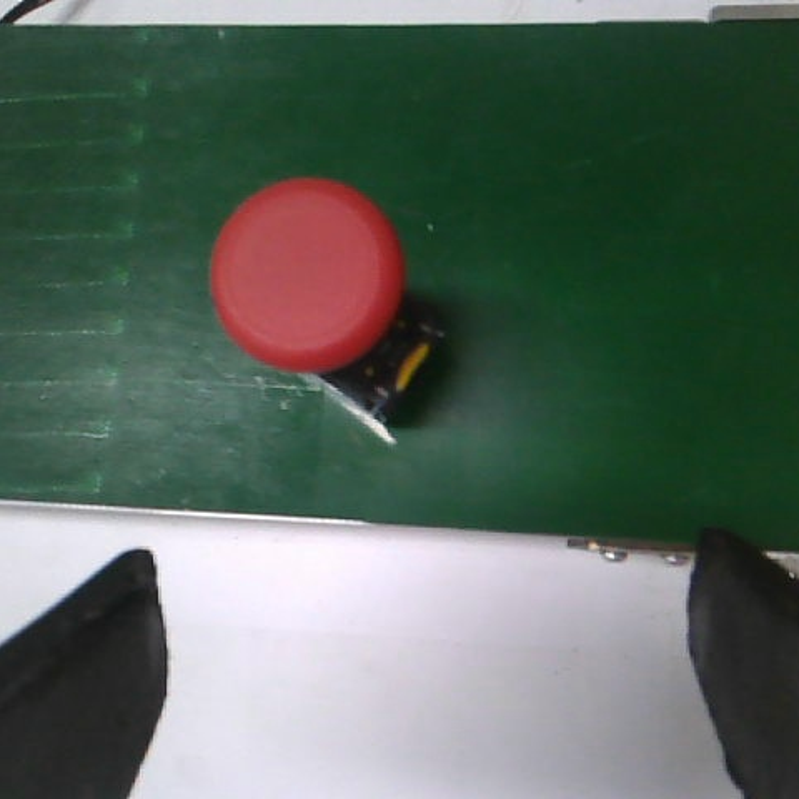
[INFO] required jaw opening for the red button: 38 millimeters
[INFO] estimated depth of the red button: 160 millimeters
